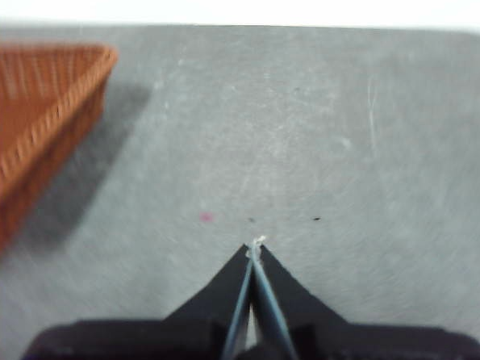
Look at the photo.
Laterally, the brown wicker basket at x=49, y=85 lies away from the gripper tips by 9.5 inches to the left.
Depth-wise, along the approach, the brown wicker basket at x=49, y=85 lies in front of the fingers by 12.6 inches.
